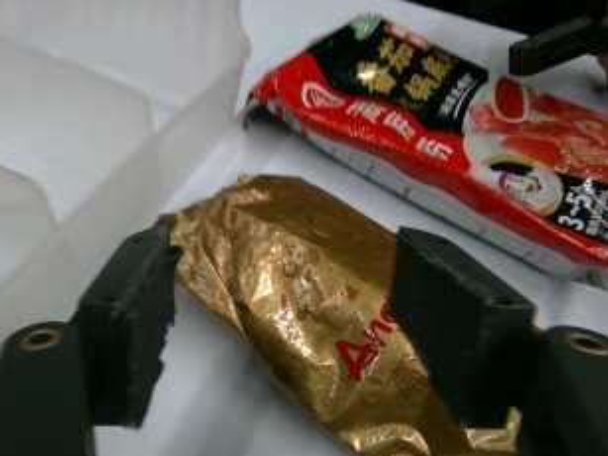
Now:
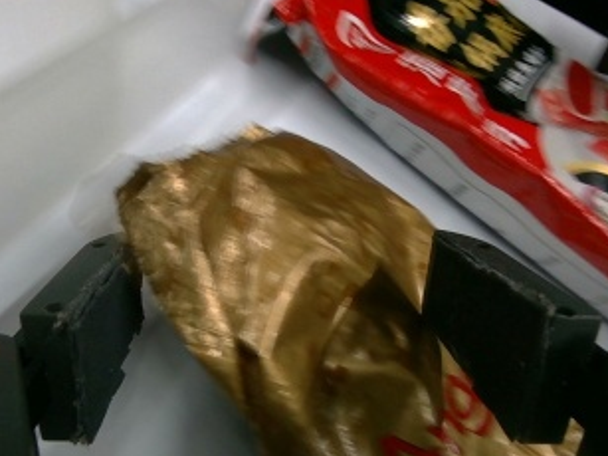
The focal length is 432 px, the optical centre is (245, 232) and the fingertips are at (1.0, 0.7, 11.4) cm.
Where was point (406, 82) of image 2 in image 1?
[352, 125]
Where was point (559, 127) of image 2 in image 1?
[481, 133]
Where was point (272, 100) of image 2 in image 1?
[263, 152]
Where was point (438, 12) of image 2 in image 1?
[381, 65]
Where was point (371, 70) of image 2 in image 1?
[325, 122]
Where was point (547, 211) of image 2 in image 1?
[469, 197]
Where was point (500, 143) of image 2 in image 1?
[425, 156]
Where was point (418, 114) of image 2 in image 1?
[363, 145]
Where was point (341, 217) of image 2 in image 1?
[294, 219]
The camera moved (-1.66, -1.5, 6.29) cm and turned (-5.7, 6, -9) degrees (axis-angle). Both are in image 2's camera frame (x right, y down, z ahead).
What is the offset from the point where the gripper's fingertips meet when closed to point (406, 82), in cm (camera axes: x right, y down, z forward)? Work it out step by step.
Match in image 1: (352, 125)
Lens distortion: small
With the camera's turn undone = (352, 125) rotated by (5.7, -6, 9) degrees = (326, 96)
Disparity in x = 326 - 406 = -80 px
Pixels from centre = 326 - 245 = 81 px
Depth = (focal length · move right - pixels from centre · move ahead) / disparity = (432 · (-1.66) - 81 · 6.29) / (-80) = (-717.12 - 509.49) / (-80) = -1226.61 / (-80) = 15.3 cm
Right of the camera = (x - centre x) · depth / focal length = (406 - 245) · 15.3 / 432 = 5.7 cm
Down from the camera = (y - centre y) · depth / focal length = (82 - 232) · 15.3 / 432 = -5.3 cm
Offset = (right, down, depth) - fingertips = (5.7, -5.3, 15.3) - (1.0, 0.7, 11.4) = (4.7, -6.0, 3.9) cm
Between the fingers? no
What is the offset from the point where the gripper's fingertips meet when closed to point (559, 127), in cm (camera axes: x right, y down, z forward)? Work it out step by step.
Match in image 1: (481, 133)
Lens distortion: small
With the camera's turn undone = (481, 133) rotated by (5.7, -6, 9) degrees = (445, 127)
Disparity in x = 445 - 559 = -114 px
Pixels from centre = 445 - 245 = 200 px
Depth = (focal length · move right - pixels from centre · move ahead) / disparity = (432 · (-1.66) - 200 · 6.29) / (-114) = (-717.12 - 1258) / (-114) = -1975.12 / (-114) = 17.3 cm
Right of the camera ≈ 12.7 cm
Down from the camera ≈ -4.3 cm
Offset = (right, down, depth) - fingertips = (12.7, -4.3, 17.3) - (1.0, 0.7, 11.4) = (11.7, -5.0, 5.9) cm
Between the fingers? no
